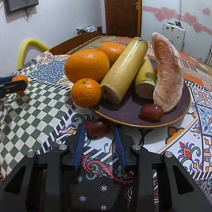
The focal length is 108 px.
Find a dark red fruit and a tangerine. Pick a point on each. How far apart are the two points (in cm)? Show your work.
Dark red fruit: pixel (98, 126), depth: about 11.8 cm
Tangerine: pixel (86, 91), depth: about 10.8 cm
Difference in the image plane: about 4.0 cm
Depth difference = 11.8 - 10.8 = 1.0 cm
Distance = sqrt(difference in the image plane^2 + depth difference^2) = sqrt(4.0^2 + 1.0^2) = 4.1 cm
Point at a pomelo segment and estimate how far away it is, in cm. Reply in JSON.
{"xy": [167, 68], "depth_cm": 11.1}
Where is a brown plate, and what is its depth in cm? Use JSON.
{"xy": [167, 118], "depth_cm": 10.7}
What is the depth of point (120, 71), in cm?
12.6
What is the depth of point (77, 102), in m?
0.113
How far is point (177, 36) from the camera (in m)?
1.007
